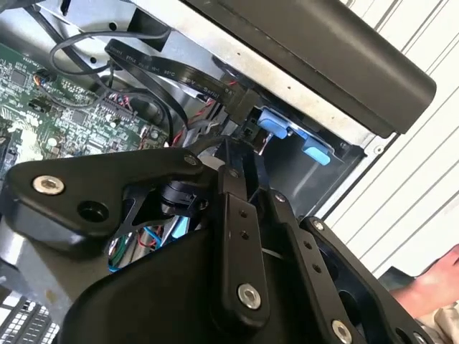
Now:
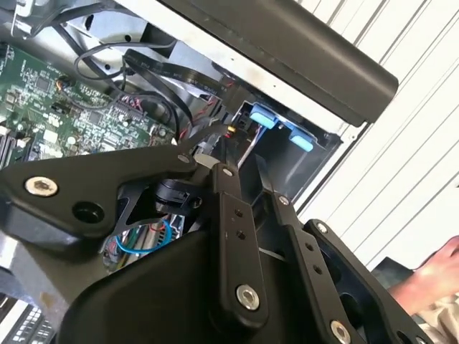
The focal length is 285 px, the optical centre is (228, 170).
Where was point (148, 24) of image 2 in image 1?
[136, 9]
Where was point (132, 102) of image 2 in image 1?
[120, 101]
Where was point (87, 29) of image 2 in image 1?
[64, 14]
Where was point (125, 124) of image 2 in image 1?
[113, 125]
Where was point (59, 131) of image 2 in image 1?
[39, 131]
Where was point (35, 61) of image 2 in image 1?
[9, 51]
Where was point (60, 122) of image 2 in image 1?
[39, 122]
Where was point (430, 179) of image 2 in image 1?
[441, 187]
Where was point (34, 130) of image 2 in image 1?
[9, 130]
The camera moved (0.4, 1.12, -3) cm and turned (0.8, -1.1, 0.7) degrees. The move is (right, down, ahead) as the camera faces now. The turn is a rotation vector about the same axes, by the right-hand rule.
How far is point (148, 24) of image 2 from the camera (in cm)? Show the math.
Same point in image 1: (136, 9)
Lens distortion: small
Corrected for the turn = (136, 9) rotated by (-0.8, 1.1, -0.7) degrees = (141, 16)
Shift in y = 16 - 24 = -8 px, too small to triangulate
Depth by eye ~ 20.9 cm
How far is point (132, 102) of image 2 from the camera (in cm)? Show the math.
Same point in image 1: (120, 101)
Lens distortion: small
Corrected for the turn = (120, 101) rotated by (-0.8, 1.1, -0.7) degrees = (126, 107)
Shift in x = 126 - 132 = -6 px, too small to triangulate
Depth by eye ~ 30.6 cm
